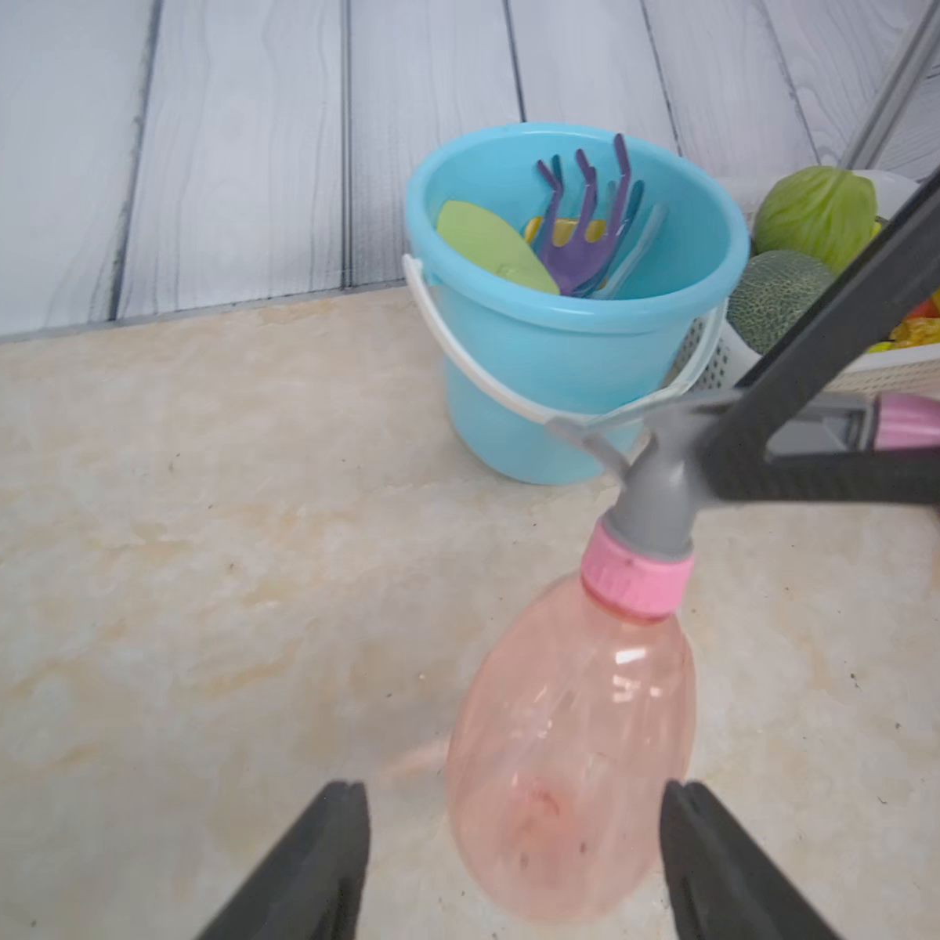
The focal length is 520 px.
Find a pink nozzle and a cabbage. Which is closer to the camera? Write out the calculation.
Pink nozzle: pixel (634, 582), depth ~ 13.3 cm
Cabbage: pixel (818, 213), depth ~ 43.7 cm
Compare the depths: 13.3 < 43.7
Closer to the camera: pink nozzle
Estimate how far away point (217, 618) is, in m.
0.34
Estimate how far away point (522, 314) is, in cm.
26.5
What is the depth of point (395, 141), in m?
0.49
